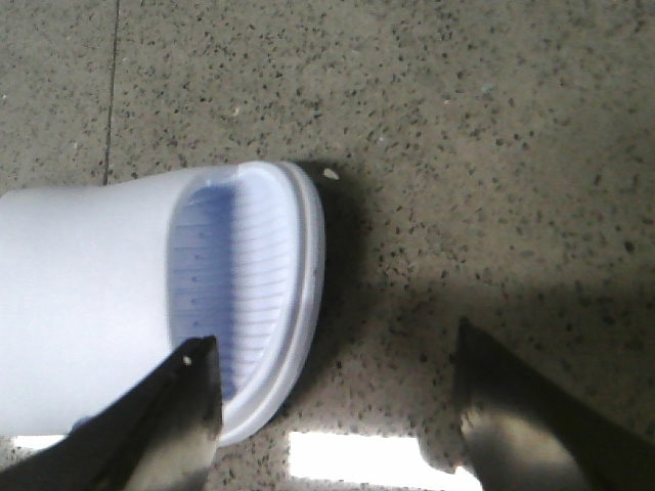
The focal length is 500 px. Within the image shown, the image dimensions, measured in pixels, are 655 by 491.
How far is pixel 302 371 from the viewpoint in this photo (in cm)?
18.5

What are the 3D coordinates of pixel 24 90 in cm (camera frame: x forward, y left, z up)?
(30.5, 18.0, 8.6)

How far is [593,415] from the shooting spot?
78mm

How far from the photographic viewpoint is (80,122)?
273 millimetres

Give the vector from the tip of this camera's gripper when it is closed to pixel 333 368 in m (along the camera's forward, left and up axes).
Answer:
(0.064, 0.000, -0.016)

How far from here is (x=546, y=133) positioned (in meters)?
0.16

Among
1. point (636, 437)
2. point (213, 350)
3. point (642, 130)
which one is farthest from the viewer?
point (642, 130)

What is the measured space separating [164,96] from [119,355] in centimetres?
13.4

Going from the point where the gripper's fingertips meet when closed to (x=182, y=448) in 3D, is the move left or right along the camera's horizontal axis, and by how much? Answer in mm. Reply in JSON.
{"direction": "left", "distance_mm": 29}

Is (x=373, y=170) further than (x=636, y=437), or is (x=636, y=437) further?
(x=373, y=170)

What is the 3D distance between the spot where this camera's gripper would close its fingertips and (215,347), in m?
0.03

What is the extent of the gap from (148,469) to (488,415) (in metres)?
0.06

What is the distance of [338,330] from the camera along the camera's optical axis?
0.18 m

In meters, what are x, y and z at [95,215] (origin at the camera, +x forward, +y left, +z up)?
(0.178, 0.080, 0.006)

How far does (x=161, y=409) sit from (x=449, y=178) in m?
0.12

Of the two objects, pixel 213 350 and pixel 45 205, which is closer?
pixel 213 350

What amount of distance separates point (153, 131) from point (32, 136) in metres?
0.10

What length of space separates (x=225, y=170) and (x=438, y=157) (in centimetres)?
7.7

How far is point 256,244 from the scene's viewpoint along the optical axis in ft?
0.57

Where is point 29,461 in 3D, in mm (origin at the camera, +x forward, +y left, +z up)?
(69, 40, -31)

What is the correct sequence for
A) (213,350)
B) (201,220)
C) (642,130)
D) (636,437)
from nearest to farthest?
(636,437) < (213,350) < (642,130) < (201,220)

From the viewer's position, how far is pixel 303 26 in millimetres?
218

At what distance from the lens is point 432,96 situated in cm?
18.4

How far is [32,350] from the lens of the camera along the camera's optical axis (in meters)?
0.18

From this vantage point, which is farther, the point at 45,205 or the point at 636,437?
the point at 45,205

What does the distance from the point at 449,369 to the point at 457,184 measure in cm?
6.2

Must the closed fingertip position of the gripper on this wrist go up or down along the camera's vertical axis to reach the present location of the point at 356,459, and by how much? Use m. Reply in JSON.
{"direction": "down", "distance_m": 0.044}
